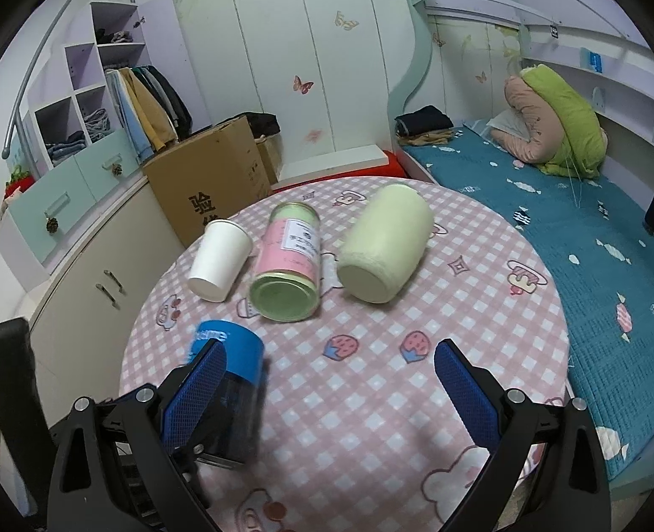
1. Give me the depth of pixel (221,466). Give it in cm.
Its depth is about 13 centimeters.
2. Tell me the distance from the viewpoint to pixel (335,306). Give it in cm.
Roughly 27 centimeters.
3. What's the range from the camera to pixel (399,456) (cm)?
Roughly 15 centimeters.
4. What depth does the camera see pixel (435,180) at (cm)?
Approximately 105 centimeters.
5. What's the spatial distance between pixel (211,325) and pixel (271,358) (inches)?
Roughly 3 inches in a straight line.
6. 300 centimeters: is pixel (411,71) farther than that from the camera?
Nope
